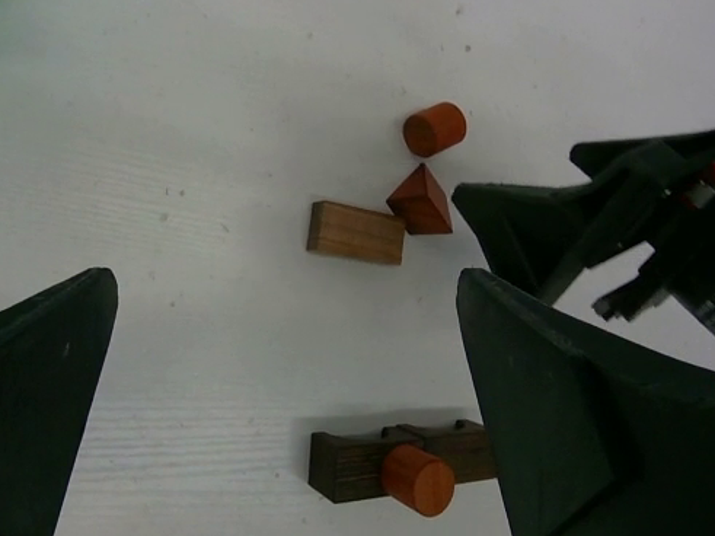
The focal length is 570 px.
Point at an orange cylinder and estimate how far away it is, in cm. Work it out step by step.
Pixel: (421, 479)
Edge pixels: (383, 462), (452, 497)
Size in pixels = √((452 − 383)² + (497 − 462)²) = 77 px
True size ≈ 3.9 cm
Distance from the camera = focal length × true size ÷ size in pixels = 570 × 3.9 ÷ 77 = 28.9 cm
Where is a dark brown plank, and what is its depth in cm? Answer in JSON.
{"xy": [345, 459], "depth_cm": 30.4}
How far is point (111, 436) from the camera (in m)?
0.28
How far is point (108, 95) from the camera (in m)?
0.29
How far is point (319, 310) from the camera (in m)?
0.34
